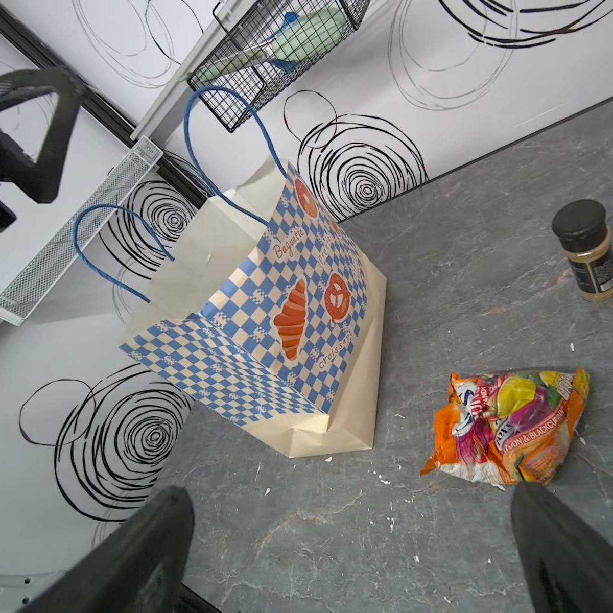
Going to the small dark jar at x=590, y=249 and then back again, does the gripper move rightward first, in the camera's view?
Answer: yes
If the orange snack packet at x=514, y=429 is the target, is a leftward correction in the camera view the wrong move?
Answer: yes
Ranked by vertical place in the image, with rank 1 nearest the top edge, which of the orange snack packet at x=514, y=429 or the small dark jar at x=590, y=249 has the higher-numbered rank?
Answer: the orange snack packet
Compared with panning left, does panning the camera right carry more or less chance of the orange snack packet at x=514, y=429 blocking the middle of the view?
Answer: more
